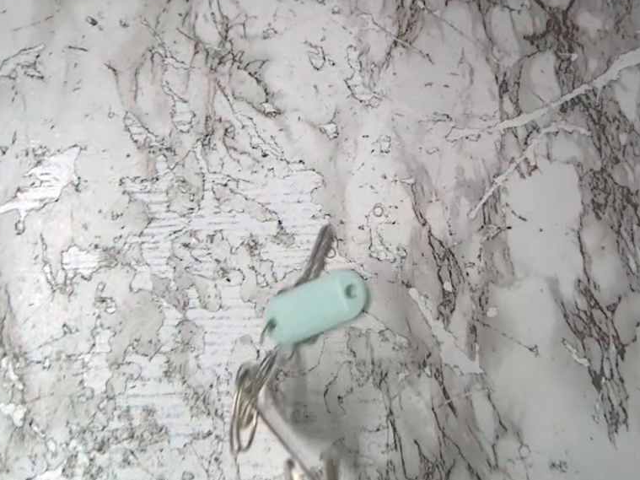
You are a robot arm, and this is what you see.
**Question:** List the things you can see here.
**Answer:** Keys, metal rings, a plastic tag, a marbled surface

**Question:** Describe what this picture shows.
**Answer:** A bunch of keys with a pale green plastic tag is on a white and grey marbled surface, seen from above.

**Question:** Pixel (60, 395) — depth? A rough figure will do. Say it as you would aloud.
**Answer:** Twenty-six centimetres.

**Question:** how far away is the keys at pixel (320, 246) from the camera in this shot
A rough figure will do. Say it as you would aloud.
**Answer:** Twenty-eight centimetres.

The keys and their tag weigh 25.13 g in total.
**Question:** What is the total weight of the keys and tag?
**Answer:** 25.13 g

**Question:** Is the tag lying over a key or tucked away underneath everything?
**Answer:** The tag is lying over a key.

**Question:** i need the depth for the mint green tag at pixel (314, 308)
A rough figure will do. Say it as you would aloud.
**Answer:** Twenty-seven centimetres.

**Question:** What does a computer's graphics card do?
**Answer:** It processes and produces the images shown on the screen.

